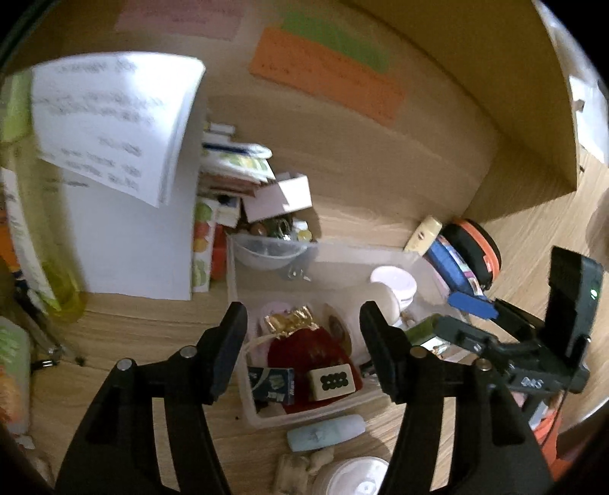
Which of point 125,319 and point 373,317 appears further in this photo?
point 125,319

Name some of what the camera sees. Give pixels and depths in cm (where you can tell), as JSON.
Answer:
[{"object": "clear bin", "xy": [241, 381]}, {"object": "blue staple box", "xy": [272, 385], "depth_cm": 14.4}, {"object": "pale tube", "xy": [326, 427], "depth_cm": 15.2}, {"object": "mahjong tile", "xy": [332, 381], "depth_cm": 15.1}, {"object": "red pouch", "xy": [305, 343], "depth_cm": 17.4}]

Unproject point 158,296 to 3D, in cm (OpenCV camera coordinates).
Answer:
(-14.8, 5.0, 20.0)

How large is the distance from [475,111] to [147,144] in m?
0.483

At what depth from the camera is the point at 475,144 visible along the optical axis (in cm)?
34.2

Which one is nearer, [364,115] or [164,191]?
[164,191]

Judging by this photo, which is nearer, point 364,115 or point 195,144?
point 195,144

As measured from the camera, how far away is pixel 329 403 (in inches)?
5.69

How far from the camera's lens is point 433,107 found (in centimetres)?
27.6

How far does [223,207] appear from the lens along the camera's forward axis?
0.623 feet

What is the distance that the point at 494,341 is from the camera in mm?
113

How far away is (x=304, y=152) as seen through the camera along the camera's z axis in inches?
11.19

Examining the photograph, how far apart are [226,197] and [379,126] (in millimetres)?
229

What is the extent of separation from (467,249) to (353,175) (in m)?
0.286

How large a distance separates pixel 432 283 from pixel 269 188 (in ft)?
0.892

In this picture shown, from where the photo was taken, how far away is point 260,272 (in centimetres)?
25.9

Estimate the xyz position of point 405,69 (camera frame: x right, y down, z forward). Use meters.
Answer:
(0.137, -0.240, 0.228)

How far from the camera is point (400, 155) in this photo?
32.6 centimetres
